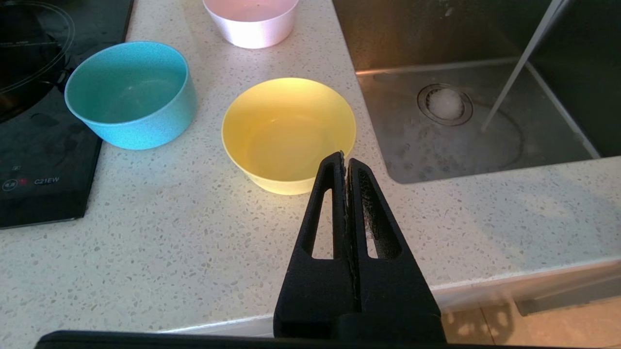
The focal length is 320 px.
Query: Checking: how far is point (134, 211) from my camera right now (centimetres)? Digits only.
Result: 29.1
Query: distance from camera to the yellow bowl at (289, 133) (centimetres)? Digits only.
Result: 33.1
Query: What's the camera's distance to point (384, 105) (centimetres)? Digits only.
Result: 62.5
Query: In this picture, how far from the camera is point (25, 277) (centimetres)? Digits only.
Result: 26.0
